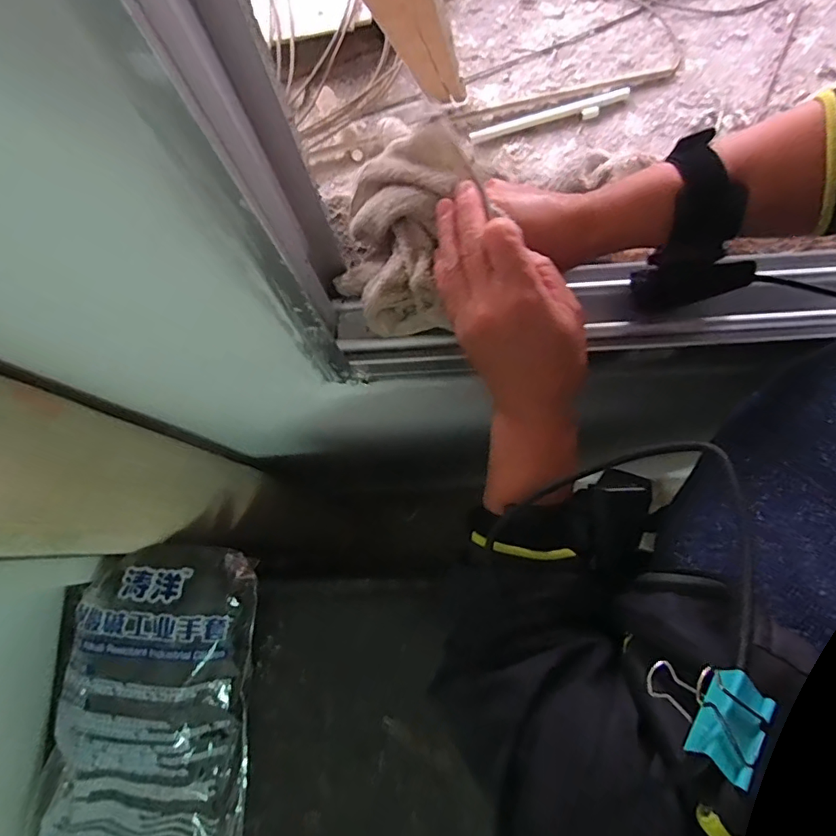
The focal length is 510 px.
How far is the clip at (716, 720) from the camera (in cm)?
17.4
